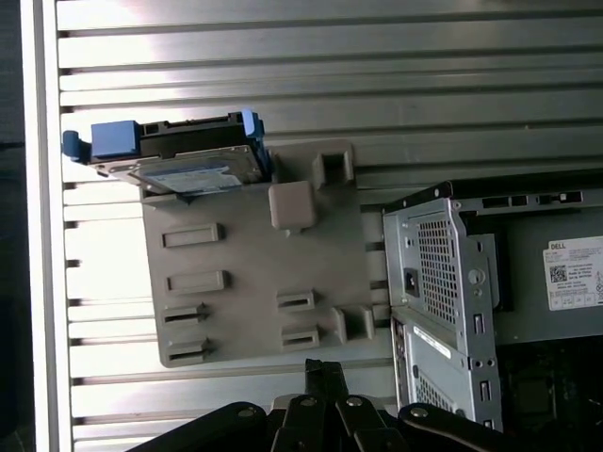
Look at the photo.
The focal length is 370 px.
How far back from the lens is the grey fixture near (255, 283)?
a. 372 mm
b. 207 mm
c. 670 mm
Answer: a. 372 mm
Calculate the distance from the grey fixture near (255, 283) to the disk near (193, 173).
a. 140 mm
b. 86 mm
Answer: a. 140 mm
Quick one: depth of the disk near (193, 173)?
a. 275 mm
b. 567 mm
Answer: a. 275 mm
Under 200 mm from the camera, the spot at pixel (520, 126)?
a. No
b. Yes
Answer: a. No
